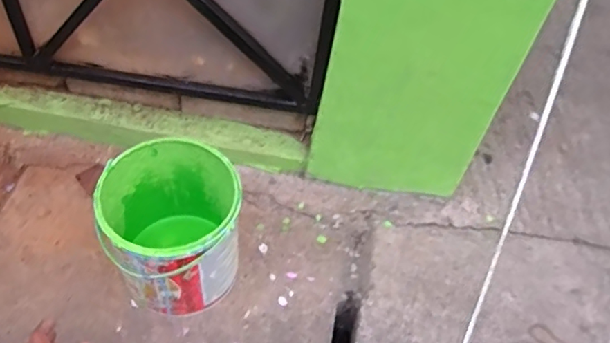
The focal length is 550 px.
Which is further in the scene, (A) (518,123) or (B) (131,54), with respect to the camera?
(A) (518,123)

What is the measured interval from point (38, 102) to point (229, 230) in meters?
0.53

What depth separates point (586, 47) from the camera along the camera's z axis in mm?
1216

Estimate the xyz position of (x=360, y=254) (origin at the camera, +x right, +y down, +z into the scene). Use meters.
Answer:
(0.082, 0.132, 0.876)

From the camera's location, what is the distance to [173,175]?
0.79 meters

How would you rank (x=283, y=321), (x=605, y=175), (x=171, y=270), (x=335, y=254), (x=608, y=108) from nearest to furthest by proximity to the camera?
(x=171, y=270)
(x=283, y=321)
(x=335, y=254)
(x=605, y=175)
(x=608, y=108)

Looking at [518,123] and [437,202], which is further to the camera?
[518,123]

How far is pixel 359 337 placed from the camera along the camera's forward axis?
2.545ft

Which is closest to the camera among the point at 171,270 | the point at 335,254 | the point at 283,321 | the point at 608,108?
the point at 171,270

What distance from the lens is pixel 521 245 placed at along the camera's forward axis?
0.90 meters

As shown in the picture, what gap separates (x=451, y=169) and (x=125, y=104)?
54.7 centimetres

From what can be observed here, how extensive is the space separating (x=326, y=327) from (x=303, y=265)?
0.11 metres

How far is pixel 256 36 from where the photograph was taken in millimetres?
811

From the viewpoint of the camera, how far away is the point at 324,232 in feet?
2.91

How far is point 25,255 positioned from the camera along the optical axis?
0.81m

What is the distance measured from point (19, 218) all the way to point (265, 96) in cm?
46.2

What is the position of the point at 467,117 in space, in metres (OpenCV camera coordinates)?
(0.201, -0.066, 0.771)

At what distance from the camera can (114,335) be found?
741 millimetres

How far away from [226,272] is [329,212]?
0.24m

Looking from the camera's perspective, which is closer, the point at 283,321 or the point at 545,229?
the point at 283,321

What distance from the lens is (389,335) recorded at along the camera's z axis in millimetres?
779

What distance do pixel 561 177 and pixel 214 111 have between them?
1.898 feet

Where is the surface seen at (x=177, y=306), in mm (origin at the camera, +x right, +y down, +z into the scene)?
(-179, 189, 735)
